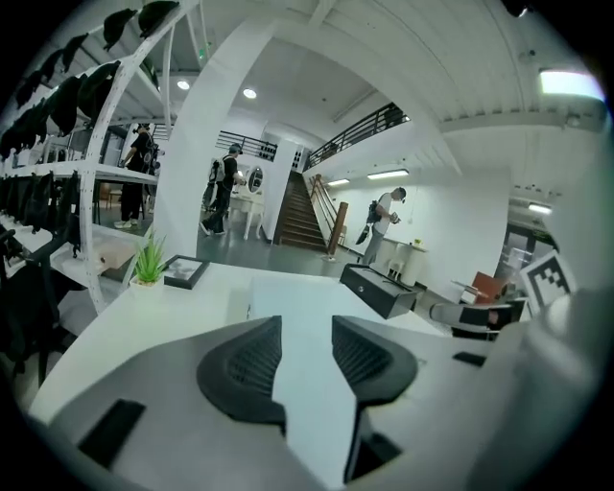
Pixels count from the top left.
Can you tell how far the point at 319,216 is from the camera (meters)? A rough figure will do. around 4.70 m
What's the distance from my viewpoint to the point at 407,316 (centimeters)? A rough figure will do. around 40 cm
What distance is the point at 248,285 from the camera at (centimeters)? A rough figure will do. around 38 cm
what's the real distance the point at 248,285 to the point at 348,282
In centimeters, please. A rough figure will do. around 36 cm
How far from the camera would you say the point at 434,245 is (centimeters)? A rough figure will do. around 242 cm
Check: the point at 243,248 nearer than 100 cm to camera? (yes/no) no
